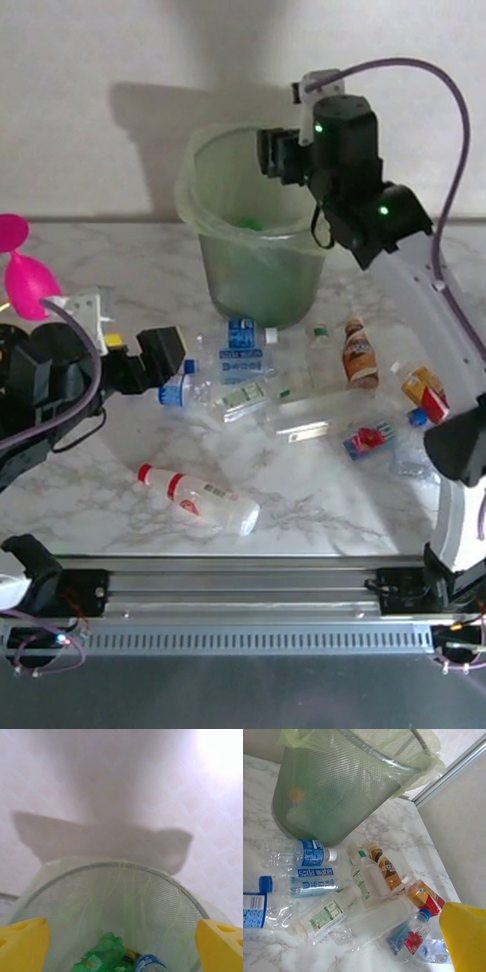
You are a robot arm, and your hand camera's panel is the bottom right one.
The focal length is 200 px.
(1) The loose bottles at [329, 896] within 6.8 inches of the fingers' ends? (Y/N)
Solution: N
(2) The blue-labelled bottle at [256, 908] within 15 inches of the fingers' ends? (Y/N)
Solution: Y
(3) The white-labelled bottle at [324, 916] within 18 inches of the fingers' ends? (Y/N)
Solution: Y
